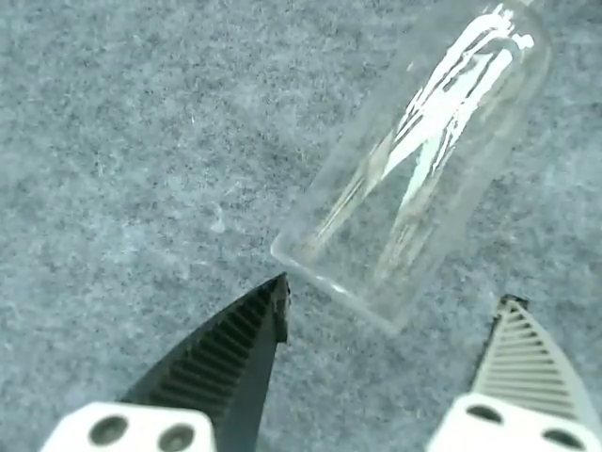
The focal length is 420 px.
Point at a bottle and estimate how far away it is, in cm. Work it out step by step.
Location: (388, 206)
Edges: (362, 105), (487, 186)
Apparent size = sqrt((487 - 362)**2 + (186 - 105)**2) = 149 px
Actual size ~ 4.9 cm
Distance from the camera = focal length * actual size / apparent size = 420 * 4.9 / 149 = 13.8 cm
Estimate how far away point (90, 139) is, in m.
0.149
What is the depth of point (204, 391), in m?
0.081
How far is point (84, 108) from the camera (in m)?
0.151
